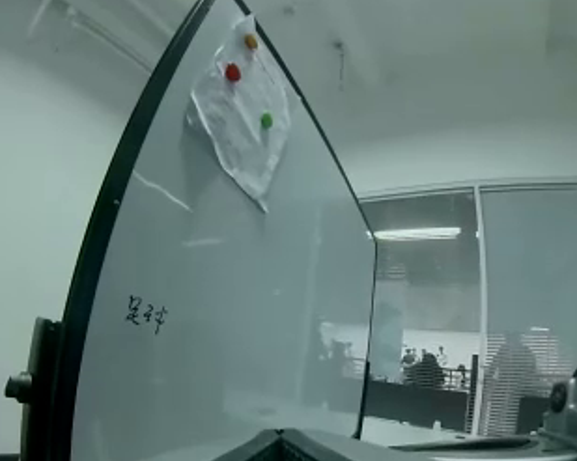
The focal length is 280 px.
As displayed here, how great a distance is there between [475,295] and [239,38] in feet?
5.82

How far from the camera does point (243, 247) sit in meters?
0.41

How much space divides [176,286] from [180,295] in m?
0.01

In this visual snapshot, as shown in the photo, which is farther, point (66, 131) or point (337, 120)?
point (337, 120)

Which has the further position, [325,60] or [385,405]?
[325,60]

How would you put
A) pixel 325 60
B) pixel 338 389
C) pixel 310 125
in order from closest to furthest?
pixel 310 125 < pixel 338 389 < pixel 325 60

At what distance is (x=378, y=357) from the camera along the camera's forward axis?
5.407 feet

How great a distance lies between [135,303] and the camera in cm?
24.5

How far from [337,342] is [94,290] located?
27.80 inches

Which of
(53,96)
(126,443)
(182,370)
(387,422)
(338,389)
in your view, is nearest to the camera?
(126,443)

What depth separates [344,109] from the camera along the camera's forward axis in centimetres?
264.0

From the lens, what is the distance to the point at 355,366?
97.4cm

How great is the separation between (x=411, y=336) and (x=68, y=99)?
2.91 meters

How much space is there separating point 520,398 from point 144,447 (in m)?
1.89

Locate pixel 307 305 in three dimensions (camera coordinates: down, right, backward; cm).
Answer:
(16.2, 4.1, -59.7)

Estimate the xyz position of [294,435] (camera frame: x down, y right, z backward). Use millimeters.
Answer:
(76, 2, -87)

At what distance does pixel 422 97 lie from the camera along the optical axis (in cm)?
227.4

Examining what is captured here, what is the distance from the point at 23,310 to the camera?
1.30 meters

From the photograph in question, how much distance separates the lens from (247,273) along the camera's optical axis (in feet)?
1.36

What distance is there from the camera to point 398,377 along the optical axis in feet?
5.04

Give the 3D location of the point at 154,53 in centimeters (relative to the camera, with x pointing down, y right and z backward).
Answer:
(-160.2, -114.0, -223.3)

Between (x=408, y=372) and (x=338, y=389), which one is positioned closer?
(x=338, y=389)

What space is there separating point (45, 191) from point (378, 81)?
2.82 meters
